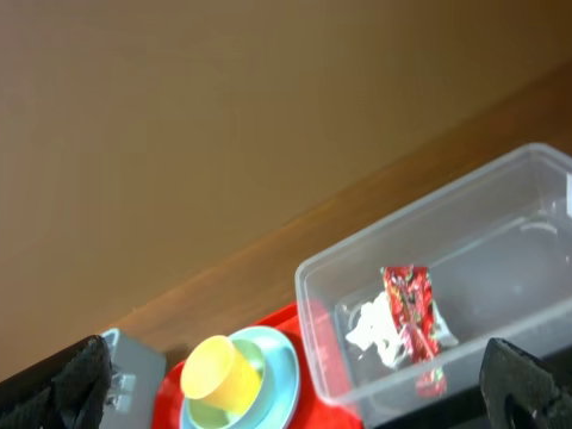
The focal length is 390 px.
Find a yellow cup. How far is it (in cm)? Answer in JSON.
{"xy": [221, 381], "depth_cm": 42.7}
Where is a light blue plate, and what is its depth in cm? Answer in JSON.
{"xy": [263, 335], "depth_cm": 54.5}
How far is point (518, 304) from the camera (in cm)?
40.5
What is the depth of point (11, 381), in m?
0.068
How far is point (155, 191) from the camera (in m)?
0.654
